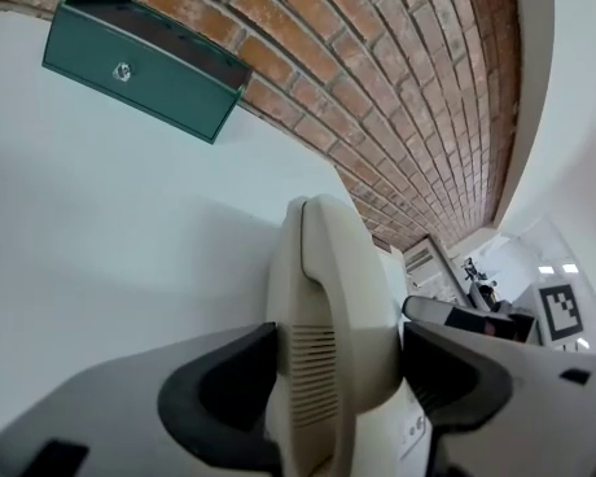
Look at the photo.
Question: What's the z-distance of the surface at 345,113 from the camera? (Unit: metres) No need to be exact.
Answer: 0.39 meters.

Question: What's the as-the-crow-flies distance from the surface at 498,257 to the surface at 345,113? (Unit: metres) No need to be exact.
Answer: 7.28 meters.

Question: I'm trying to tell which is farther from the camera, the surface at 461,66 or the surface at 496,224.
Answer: The surface at 496,224.

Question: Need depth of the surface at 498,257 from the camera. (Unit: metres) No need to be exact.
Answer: 4.18 meters.

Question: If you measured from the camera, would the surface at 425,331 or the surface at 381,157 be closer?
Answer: The surface at 425,331.

